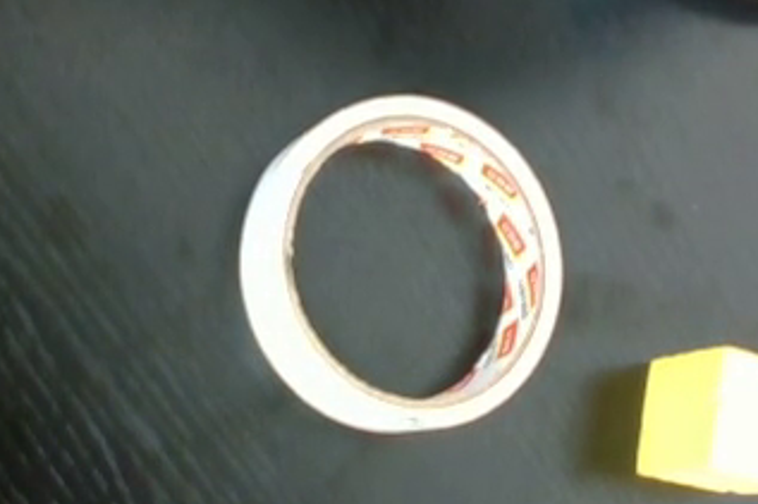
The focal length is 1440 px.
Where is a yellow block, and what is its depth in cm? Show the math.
Pixel: (732, 414)
Opposite edges: (722, 490), (738, 350)
Span in pixels = √((738 - 722)² + (490 - 350)²) = 141 px
Real span ≈ 4.4 cm
Depth = focal length · real span / span in pixels = 1440 · 4.4 / 141 = 44.9 cm
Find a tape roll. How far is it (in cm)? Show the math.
Pixel: (429, 127)
Opposite edges: (373, 102), (428, 429)
Span in pixels = √((428 - 373)² + (429 - 102)²) = 332 px
Real span ≈ 9.9 cm
Depth = focal length · real span / span in pixels = 1440 · 9.9 / 332 = 42.9 cm
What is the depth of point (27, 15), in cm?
41.2
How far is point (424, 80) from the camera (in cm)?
46.0
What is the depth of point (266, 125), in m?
0.438
